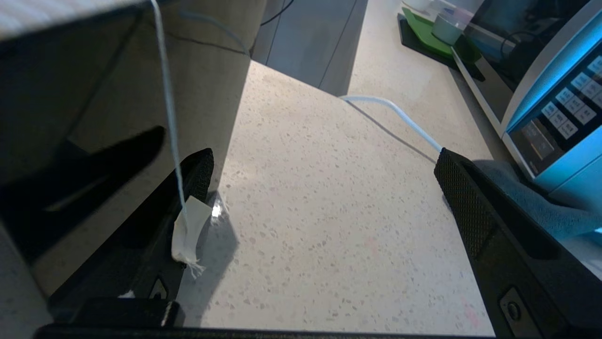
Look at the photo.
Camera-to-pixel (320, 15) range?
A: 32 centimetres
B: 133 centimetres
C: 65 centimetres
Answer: B
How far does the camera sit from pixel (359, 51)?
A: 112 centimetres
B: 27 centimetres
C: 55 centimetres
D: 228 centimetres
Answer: C
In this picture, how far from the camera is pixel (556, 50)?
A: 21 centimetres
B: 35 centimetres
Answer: B
